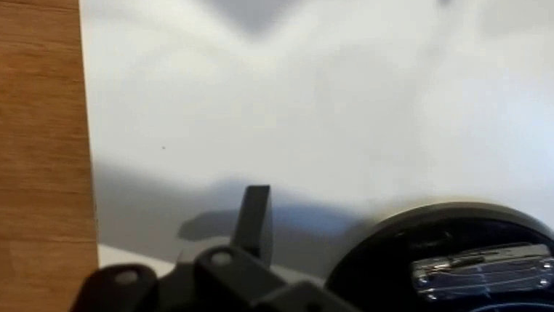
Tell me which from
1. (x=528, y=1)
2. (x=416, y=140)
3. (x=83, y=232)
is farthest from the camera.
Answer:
(x=83, y=232)

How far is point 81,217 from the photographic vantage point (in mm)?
1340

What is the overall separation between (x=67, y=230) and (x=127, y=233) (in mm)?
1093

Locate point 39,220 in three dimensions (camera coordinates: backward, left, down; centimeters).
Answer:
(-134.4, 57.3, 15.5)

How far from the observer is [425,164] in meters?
0.338

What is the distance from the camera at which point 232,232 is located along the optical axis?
36.1 cm

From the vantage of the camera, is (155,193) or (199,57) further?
(155,193)

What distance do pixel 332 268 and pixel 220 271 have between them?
27.9 cm

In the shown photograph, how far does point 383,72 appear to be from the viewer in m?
0.306

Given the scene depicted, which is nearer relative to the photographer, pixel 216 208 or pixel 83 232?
pixel 216 208

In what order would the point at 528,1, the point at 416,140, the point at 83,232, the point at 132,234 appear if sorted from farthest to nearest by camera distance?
the point at 83,232
the point at 132,234
the point at 416,140
the point at 528,1

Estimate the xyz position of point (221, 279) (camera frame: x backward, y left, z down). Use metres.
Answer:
(-0.109, 0.011, 0.025)

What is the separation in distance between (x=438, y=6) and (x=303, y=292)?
235mm

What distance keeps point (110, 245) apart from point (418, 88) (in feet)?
0.737

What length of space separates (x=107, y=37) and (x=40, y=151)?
1.055 m

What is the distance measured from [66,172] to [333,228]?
1.055 m

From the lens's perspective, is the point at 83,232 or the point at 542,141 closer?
the point at 542,141

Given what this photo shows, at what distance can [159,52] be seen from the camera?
29.8cm

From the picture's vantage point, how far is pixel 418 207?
0.356 metres

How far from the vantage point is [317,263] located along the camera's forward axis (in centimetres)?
37.7

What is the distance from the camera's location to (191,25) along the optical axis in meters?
0.291

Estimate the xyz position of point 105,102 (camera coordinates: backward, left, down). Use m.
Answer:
(-0.312, 0.097, -0.031)

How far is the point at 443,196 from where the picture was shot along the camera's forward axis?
35.1 cm
